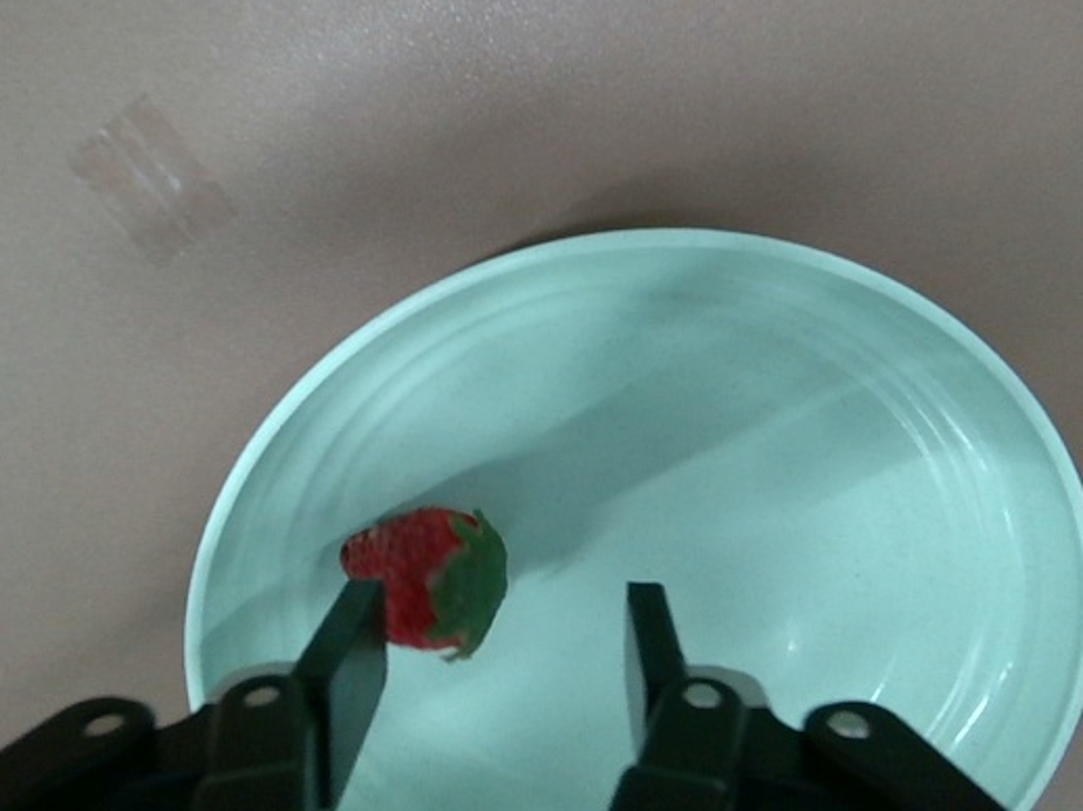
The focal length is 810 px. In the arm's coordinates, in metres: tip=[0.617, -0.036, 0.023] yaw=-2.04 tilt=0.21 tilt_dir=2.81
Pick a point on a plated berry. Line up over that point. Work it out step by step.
Plated berry: pixel (427, 580)
Going straight down, the gripper lands at: (505, 572)
Gap right in the image ≈ -0.016 m
Gap up in the image ≈ 0.007 m
Image right, in the arm's axes = (cos(yaw), sin(yaw)) = (cos(-2.04), sin(-2.04)) = (-0.452, -0.892)
Image up, in the arm's axes = (-sin(yaw), cos(yaw)) = (0.892, -0.452)
Move = gap right × image right + gap up × image up = -0.016 × (-0.452, -0.892) + 0.007 × (0.892, -0.452) = (0.013, 0.011) m
Target = tip + move = (0.617, -0.036) + (0.013, 0.011) = (0.630, -0.025) m
Distance to move = √(0.013² + 0.011²) = 0.017 m
Lined up before the move (within 0.02 m)? 0.017 < 0.02, so yes
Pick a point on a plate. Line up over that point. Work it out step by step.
Plate: pixel (964, 435)
Going straight down, the gripper lands at: (505, 572)
Gap right in the image ≈ 0.102 m
Gap up in the image ≈ 0.029 m
Image right, in the arm's axes = (cos(yaw), sin(yaw)) = (cos(-2.04), sin(-2.04)) = (-0.452, -0.892)
Image up, in the arm's axes = (-sin(yaw), cos(yaw)) = (0.892, -0.452)
Move = gap right × image right + gap up × image up = 0.102 × (-0.452, -0.892) + 0.029 × (0.892, -0.452) = (-0.020, -0.104) m
Target = tip + move = (0.617, -0.036) + (-0.020, -0.104) = (0.597, -0.140) m
Distance to move = √((-0.020)² + (-0.104)²) = 0.106 m
Lined up before the move (within 0.02 m)? 0.106 ≥ 0.02, so no
